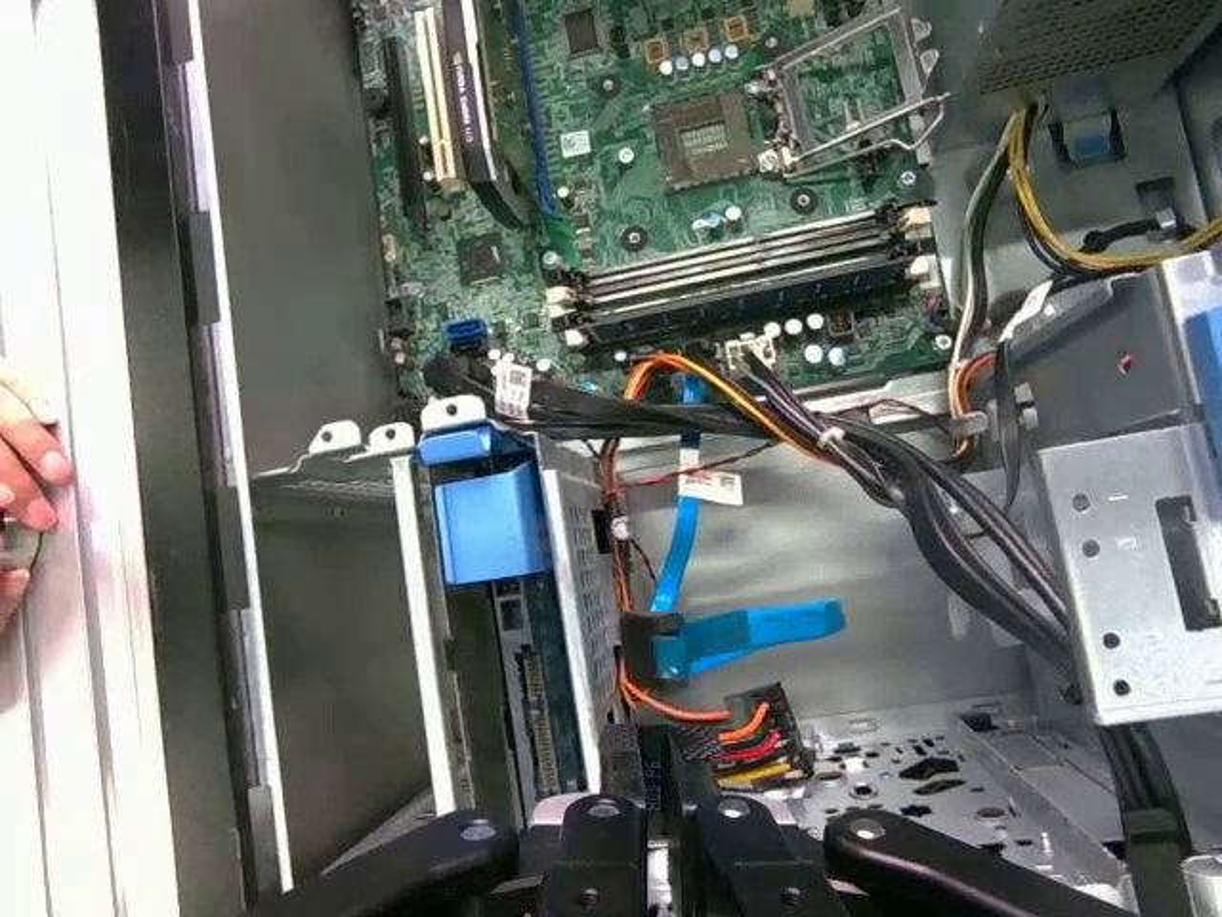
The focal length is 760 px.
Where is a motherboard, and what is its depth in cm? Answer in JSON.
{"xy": [617, 180], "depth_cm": 34.5}
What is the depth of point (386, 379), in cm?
34.3
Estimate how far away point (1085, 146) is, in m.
0.318
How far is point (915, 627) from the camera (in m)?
0.324
